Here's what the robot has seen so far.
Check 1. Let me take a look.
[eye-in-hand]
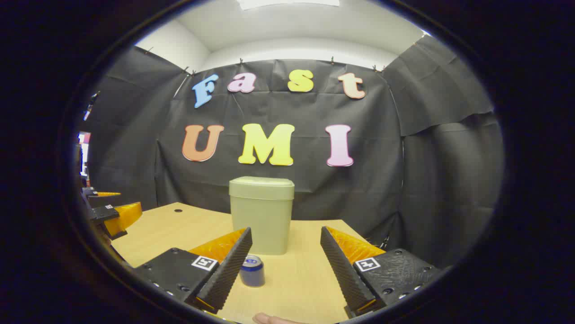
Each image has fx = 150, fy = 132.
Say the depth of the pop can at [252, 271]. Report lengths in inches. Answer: 8.6
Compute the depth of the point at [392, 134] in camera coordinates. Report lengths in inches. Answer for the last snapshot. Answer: 30.0
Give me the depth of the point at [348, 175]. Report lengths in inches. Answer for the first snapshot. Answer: 32.2
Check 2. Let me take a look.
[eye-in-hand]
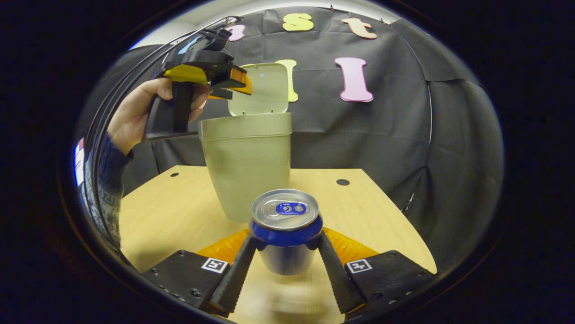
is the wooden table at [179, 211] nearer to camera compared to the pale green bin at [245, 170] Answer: nope
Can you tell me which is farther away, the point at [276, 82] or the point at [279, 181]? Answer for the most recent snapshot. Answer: point at [276, 82]
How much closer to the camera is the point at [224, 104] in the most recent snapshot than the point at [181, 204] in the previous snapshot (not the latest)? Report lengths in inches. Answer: 4.4
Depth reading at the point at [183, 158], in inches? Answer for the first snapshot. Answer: 32.0
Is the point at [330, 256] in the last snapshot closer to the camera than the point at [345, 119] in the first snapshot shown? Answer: yep
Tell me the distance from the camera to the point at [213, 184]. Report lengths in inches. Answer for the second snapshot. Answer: 12.1
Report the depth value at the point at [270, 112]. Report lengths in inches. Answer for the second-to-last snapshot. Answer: 35.8
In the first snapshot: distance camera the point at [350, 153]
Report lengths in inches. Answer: 32.0
